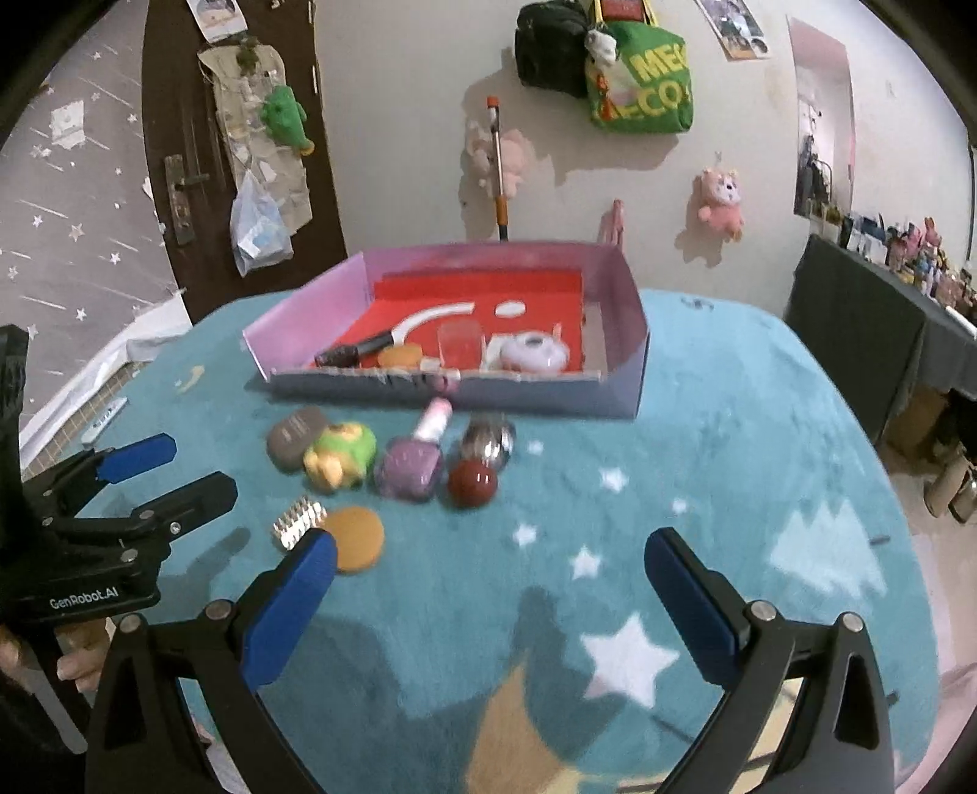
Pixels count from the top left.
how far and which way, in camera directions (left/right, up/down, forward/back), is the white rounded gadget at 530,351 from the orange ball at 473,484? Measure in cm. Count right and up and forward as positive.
3.9, 8.4, 8.1
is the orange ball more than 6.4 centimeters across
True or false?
False.
